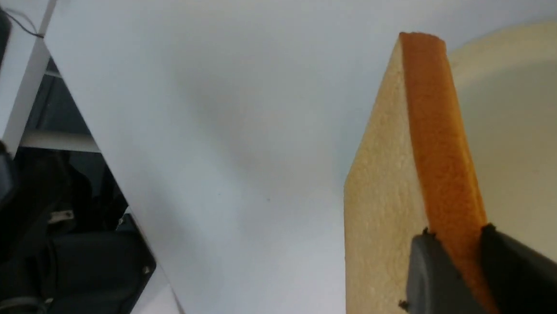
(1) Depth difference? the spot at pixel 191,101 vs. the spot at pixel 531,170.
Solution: 25.2 cm
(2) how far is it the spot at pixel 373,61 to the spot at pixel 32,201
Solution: 22.5 cm
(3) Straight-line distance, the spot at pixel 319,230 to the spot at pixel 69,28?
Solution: 59.8 cm
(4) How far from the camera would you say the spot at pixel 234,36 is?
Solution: 41.0 cm
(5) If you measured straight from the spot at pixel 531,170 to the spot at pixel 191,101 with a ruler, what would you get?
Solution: 33.0 cm
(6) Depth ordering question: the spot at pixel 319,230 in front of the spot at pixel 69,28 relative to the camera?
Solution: Yes
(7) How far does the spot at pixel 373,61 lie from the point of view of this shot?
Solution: 28.8 cm
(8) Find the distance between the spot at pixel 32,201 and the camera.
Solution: 25.6 cm
